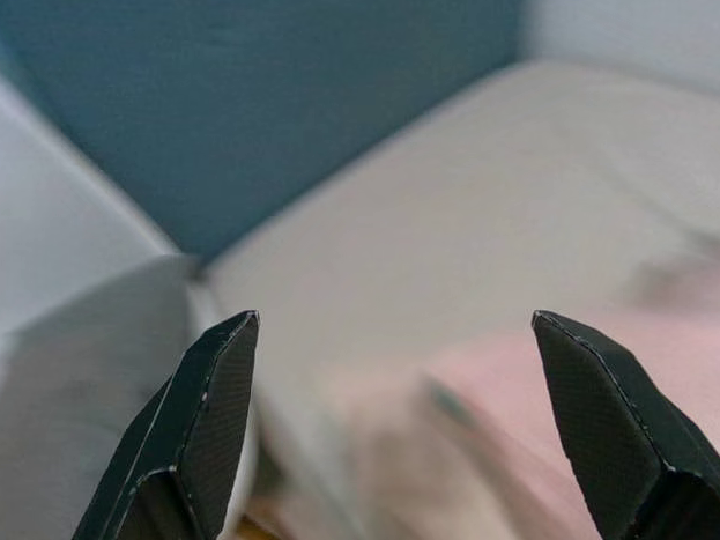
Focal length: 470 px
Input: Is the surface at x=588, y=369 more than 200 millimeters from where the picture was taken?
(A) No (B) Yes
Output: A
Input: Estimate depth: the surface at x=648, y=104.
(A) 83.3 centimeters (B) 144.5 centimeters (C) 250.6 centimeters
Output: A
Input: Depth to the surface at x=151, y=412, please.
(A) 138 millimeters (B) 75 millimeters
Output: B
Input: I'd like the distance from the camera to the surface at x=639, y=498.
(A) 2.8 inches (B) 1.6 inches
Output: A
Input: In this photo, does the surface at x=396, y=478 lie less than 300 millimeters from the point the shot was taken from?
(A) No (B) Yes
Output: A
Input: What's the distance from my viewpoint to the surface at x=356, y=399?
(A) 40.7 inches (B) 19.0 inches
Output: B
